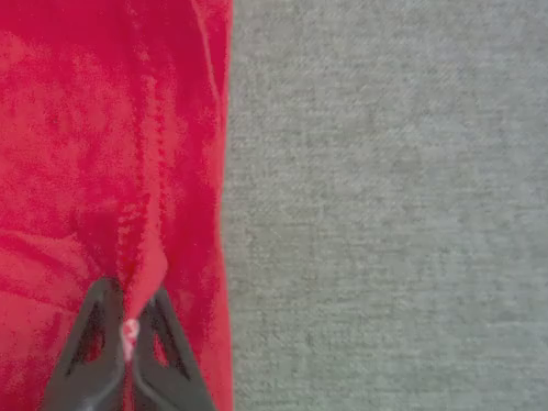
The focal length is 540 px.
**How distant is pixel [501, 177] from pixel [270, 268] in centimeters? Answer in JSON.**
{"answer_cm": 5.0}

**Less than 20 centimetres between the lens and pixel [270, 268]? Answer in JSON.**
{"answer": true}

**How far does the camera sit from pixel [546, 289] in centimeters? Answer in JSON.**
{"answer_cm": 12.1}

